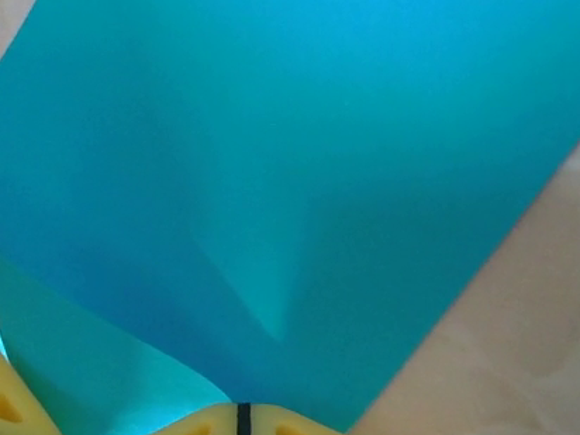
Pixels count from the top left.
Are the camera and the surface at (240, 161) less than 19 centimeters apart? Yes
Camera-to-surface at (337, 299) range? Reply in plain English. The surface at (337, 299) has a depth from the camera of 8.9 centimeters.
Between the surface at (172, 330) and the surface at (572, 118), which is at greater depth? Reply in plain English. Of the surface at (172, 330) and the surface at (572, 118), the one sitting further away is the surface at (172, 330).
